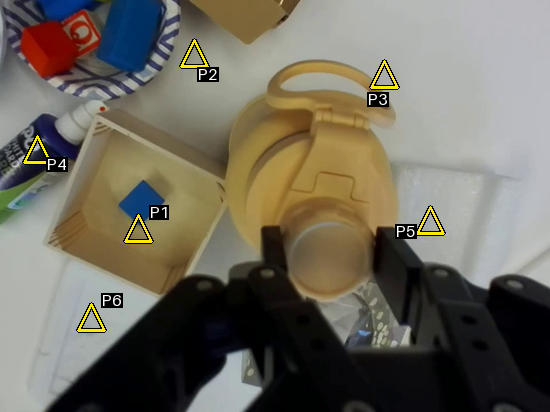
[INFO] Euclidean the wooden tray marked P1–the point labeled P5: 28.7 cm
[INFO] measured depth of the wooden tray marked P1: 41.4 cm
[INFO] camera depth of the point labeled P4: 35.3 cm
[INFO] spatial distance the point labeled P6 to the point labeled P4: 19.3 cm
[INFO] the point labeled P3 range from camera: 39.0 cm
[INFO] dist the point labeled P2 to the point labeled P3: 17.4 cm
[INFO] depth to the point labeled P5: 41.8 cm
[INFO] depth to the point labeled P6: 44.3 cm
